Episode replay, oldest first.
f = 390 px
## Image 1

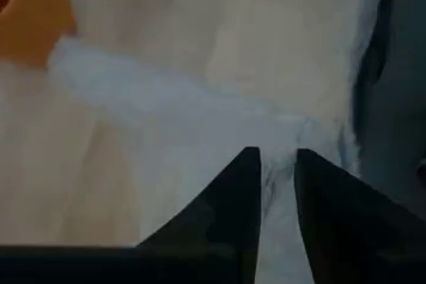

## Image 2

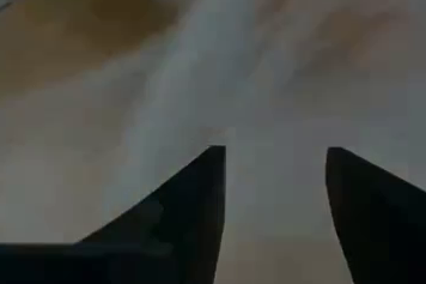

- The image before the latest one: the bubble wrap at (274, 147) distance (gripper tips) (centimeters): 19
